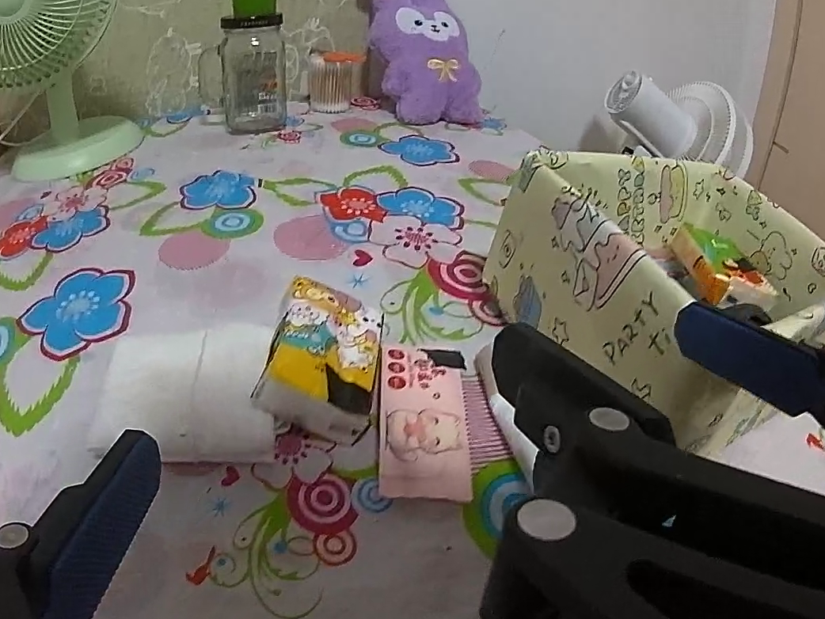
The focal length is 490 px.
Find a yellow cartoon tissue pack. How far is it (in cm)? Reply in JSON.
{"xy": [319, 381], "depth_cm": 19.9}
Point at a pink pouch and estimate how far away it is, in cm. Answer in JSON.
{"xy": [424, 459], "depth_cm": 19.8}
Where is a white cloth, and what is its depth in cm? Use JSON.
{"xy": [182, 388], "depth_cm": 20.9}
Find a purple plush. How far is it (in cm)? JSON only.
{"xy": [433, 81], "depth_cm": 55.7}
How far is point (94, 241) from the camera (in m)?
0.354
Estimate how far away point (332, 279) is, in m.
0.315
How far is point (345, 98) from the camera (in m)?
0.615
